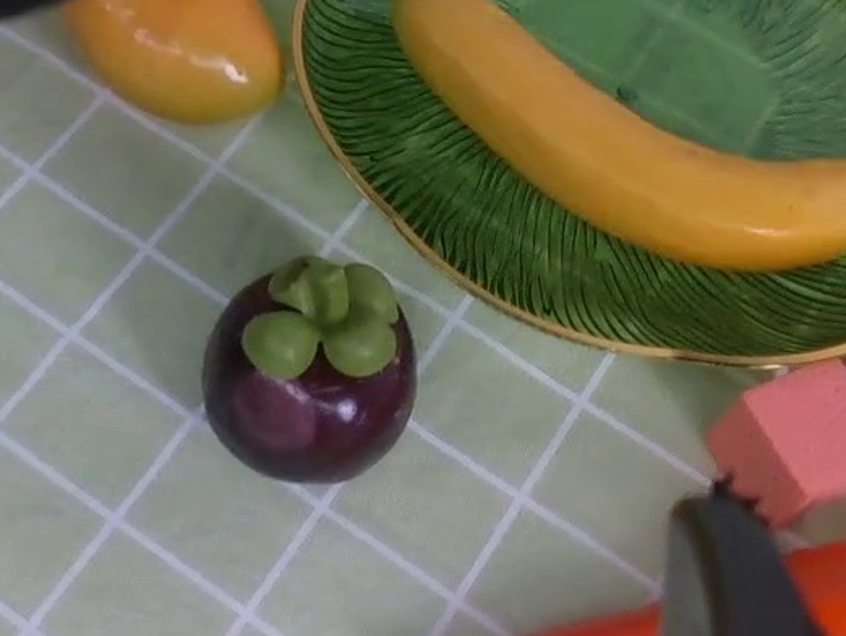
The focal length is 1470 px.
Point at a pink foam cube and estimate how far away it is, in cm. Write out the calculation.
Pixel: (803, 443)
Opposite edges: (765, 383), (834, 499)
Span in the image = √((834 − 765)² + (499 − 383)²) = 135 px
Real span ≈ 3.8 cm
Depth = focal length × real span ÷ span in the image = 1470 × 3.8 ÷ 135 = 41.4 cm
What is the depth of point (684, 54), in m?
0.540
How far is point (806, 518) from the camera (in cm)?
45.5
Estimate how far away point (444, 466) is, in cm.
45.3
